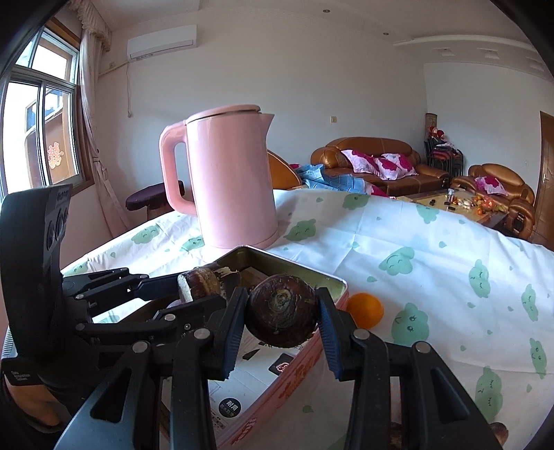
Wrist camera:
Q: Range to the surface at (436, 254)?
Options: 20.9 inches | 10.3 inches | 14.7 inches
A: 10.3 inches
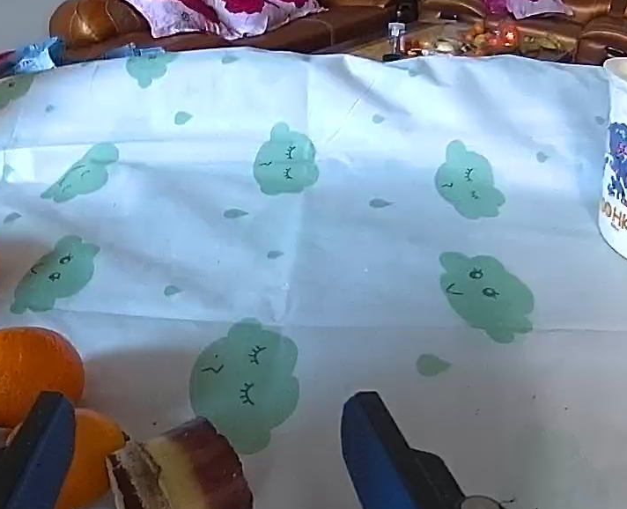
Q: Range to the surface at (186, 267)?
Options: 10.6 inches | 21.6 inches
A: 10.6 inches
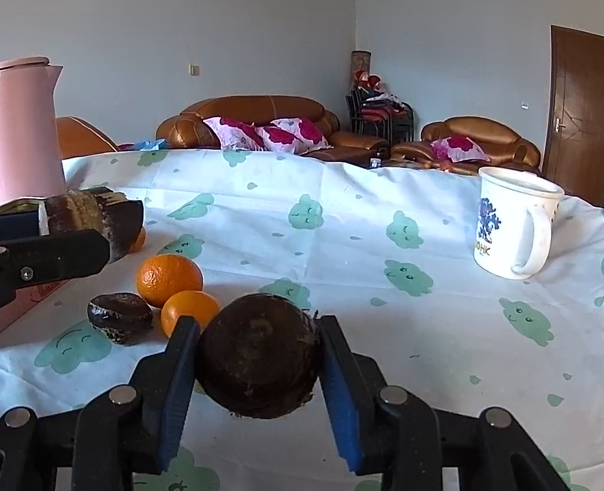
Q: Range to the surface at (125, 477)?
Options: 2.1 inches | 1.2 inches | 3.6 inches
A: 2.1 inches
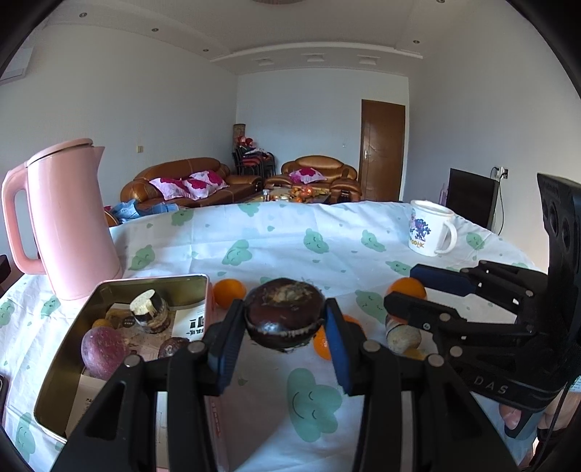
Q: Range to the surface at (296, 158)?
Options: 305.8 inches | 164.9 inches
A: 164.9 inches
